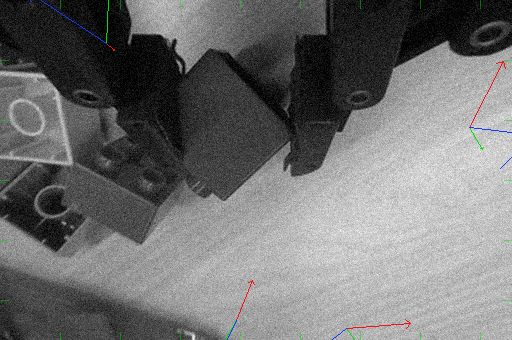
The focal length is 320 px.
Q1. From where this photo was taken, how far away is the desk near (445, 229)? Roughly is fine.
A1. roughly 132 millimetres

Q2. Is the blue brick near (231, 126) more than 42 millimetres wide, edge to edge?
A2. no

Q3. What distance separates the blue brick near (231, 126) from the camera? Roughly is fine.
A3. roughly 88 millimetres

